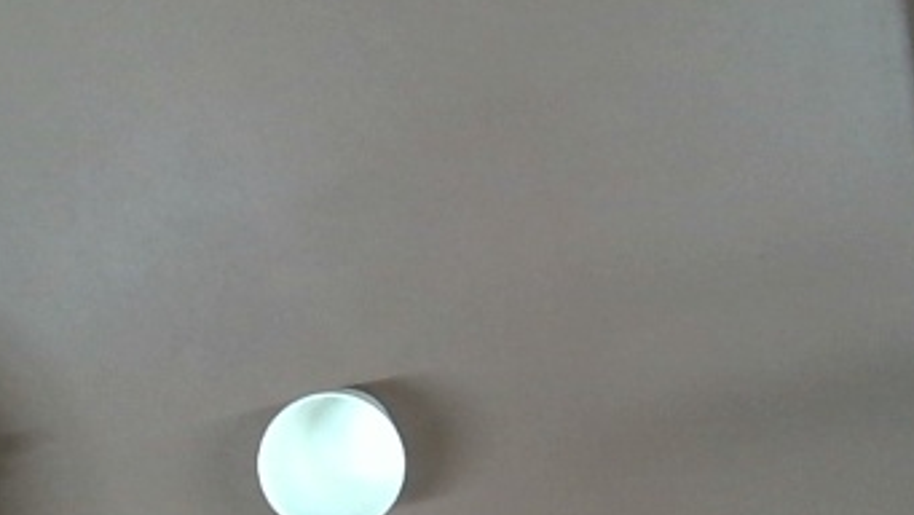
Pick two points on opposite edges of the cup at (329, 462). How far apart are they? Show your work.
Physical span ~ 7.6 cm
Endpoints: (258, 462), (403, 462)
Apparent span = 403 - 258 = 145 px
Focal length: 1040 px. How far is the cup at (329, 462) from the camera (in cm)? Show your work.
Distance = focal length * physical span / apparent span = 1040 * 7.6 / 145 = 54.5 cm
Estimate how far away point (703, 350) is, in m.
0.61
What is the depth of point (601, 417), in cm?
61.9
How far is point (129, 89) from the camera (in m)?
0.60
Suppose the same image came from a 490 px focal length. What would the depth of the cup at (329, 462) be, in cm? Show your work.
Distance = focal length * physical span / apparent span = 490 * 7.6 / 145 = 25.7 cm
